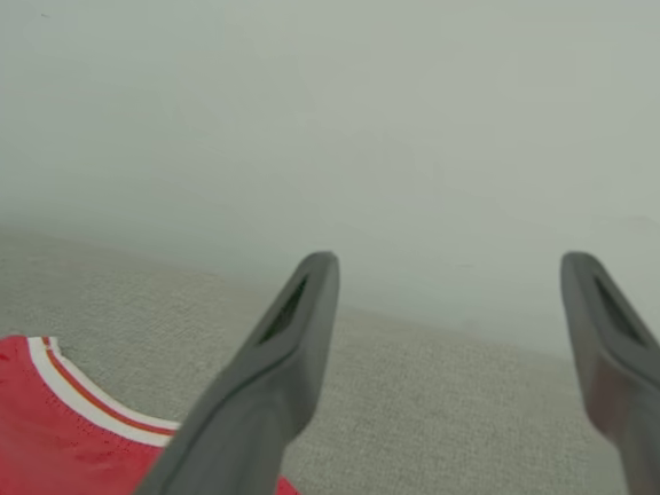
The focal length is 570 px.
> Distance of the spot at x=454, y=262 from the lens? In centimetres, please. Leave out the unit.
57.7
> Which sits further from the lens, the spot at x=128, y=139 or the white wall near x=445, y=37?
spot at x=128, y=139
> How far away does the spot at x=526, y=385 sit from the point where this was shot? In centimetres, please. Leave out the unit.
36.1
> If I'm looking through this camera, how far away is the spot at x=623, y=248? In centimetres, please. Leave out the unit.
50.9
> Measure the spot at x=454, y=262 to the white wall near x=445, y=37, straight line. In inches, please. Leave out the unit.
8.9
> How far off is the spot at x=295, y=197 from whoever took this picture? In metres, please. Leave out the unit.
0.613
